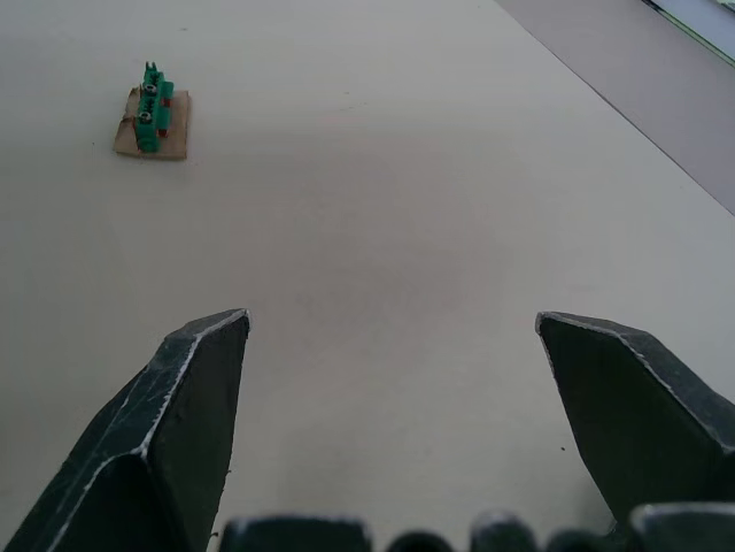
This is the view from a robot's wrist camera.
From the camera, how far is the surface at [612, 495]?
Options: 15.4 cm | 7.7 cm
7.7 cm
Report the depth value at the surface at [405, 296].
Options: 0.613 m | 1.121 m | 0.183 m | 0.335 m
0.183 m
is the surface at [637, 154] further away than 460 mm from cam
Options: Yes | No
No
